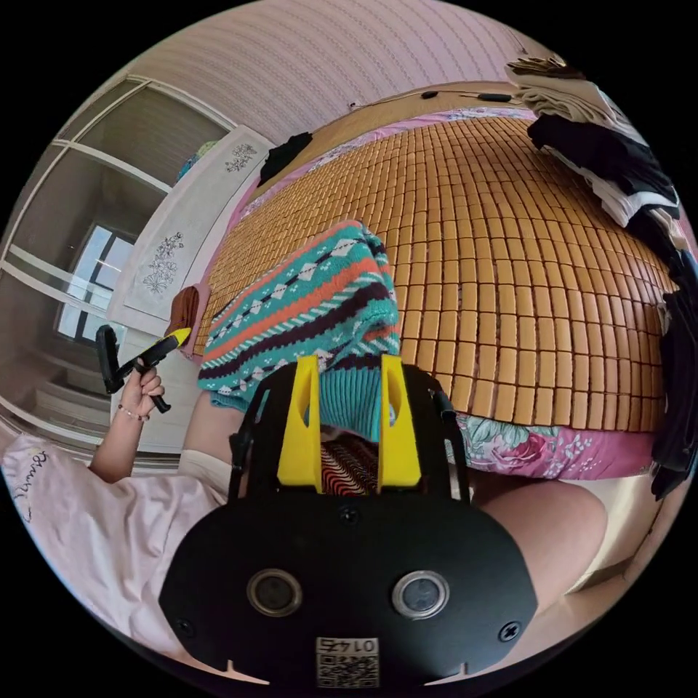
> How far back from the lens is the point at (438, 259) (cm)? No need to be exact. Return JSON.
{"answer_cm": 28}
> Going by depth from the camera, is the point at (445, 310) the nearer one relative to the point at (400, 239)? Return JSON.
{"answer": true}
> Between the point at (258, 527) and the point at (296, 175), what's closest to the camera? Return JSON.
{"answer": "point at (258, 527)"}
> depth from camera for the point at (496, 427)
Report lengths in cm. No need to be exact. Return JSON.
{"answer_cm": 19}
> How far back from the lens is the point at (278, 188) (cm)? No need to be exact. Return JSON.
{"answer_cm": 85}
